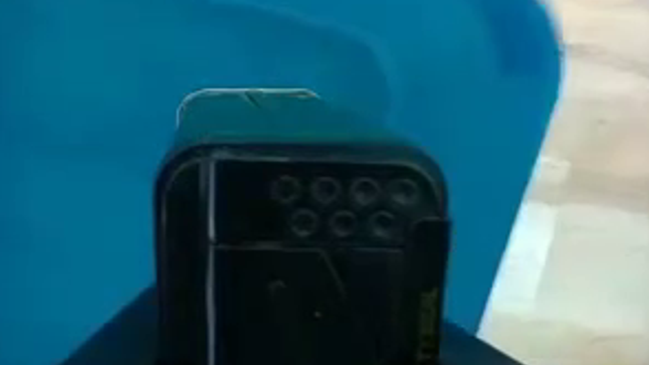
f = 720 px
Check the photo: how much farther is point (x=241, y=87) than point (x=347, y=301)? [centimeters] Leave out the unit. 11.5
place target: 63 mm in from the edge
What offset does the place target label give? The label gives 63 mm in from the edge.
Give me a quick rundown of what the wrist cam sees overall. A dark, boxy object with rounded corners and two rows of round holes fills the lower middle of the view. Behind it is a large smooth blue surface, with a blurry pale tan and white area along the right side.
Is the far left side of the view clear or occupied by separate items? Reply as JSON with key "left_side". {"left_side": "clear"}
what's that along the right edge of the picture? It's a blurry, pale tan and white patterned surface, possibly the floor.
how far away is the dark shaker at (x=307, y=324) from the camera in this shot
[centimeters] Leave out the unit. 7.5
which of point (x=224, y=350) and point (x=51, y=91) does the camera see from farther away point (x=51, y=91)
